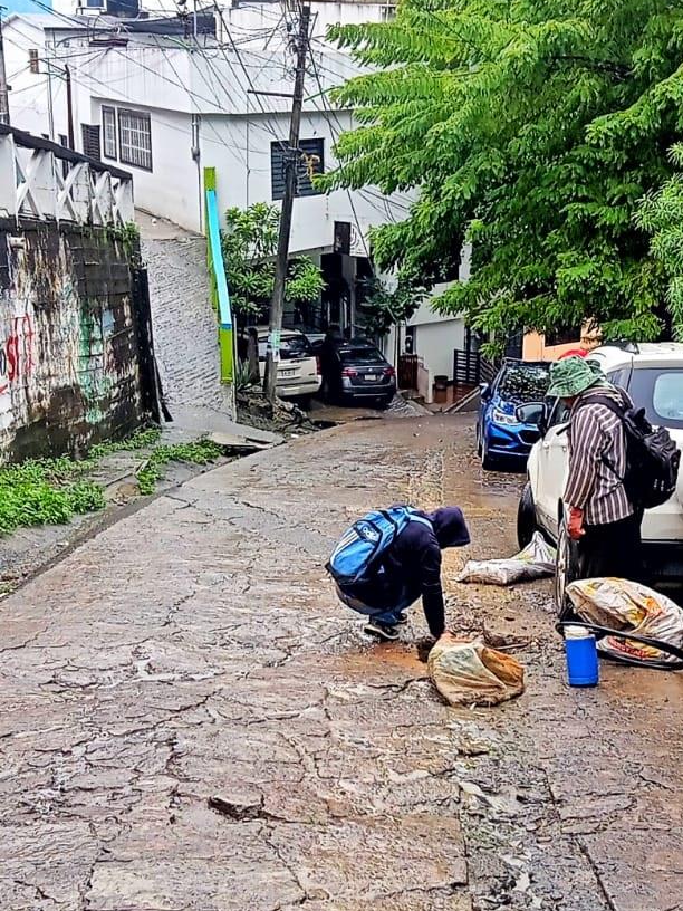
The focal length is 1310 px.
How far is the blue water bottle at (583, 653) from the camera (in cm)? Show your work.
Edge pixels: (578, 626), (585, 688)
Real span ≈ 33.6 cm
Apparent span = √((585 - 578)² + (688 - 626)²) = 62 px
Distance from the camera = focal length × real span / apparent span = 1310 × 33.6 / 62 = 709.9 cm
